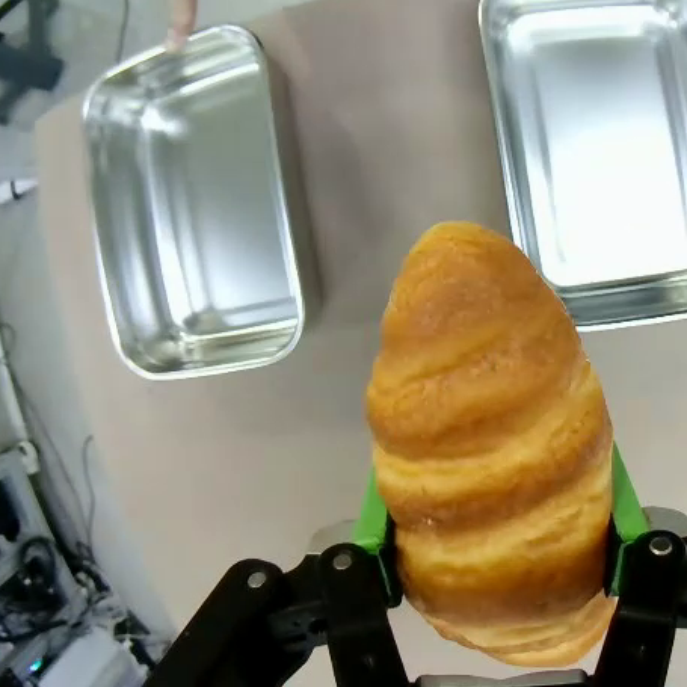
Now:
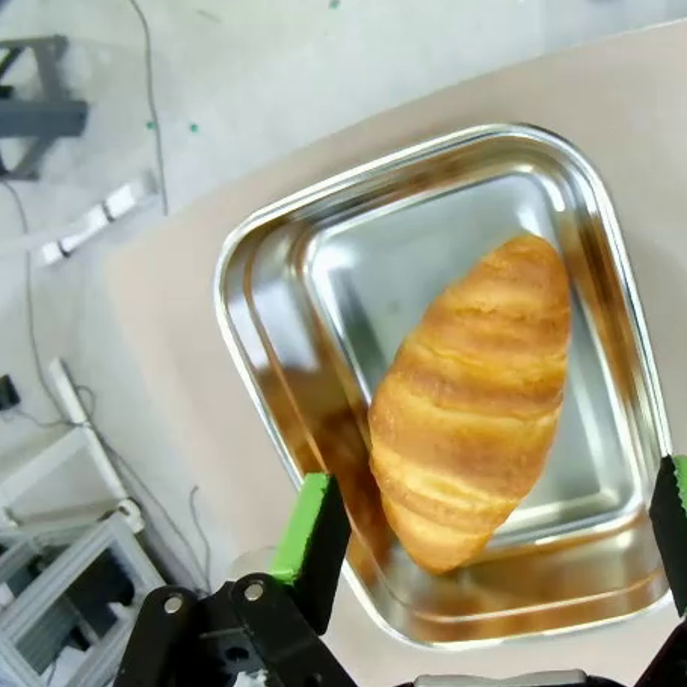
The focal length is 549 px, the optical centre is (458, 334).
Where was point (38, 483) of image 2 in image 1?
out of view
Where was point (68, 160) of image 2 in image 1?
[36, 109]
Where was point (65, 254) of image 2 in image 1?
[16, 196]
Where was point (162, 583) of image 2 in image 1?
[45, 527]
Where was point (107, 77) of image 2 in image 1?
[85, 42]
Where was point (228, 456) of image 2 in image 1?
[76, 256]
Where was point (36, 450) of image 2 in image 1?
out of view
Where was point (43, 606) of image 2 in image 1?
out of view
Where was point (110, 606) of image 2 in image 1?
out of view
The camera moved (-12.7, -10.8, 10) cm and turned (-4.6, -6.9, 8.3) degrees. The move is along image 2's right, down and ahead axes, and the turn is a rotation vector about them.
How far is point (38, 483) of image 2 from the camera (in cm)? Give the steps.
Same point in image 1: out of view, so can't triangulate
Estimated depth ≈ 155.0 cm
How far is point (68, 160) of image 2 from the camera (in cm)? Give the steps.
Same point in image 1: (36, 109)
Lens distortion: too large to triangulate
Estimated depth ≈ 117.7 cm
